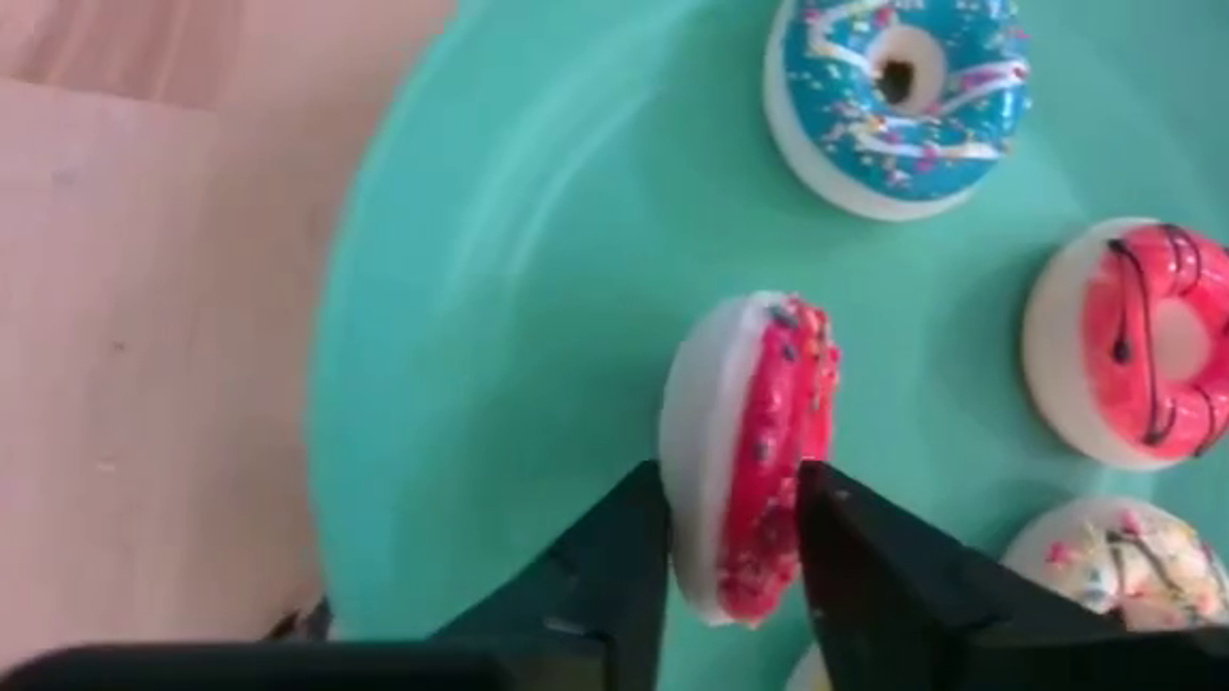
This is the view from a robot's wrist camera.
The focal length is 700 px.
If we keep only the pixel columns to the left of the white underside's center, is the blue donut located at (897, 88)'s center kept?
No.
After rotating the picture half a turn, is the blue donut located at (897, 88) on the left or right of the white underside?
Left.
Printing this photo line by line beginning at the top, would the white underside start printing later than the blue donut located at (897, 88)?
Yes.
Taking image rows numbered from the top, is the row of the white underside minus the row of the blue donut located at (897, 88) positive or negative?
Positive.
